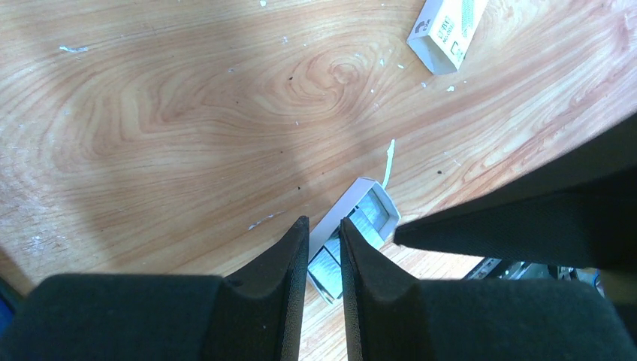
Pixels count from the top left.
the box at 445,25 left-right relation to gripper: right
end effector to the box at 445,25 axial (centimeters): 9.0
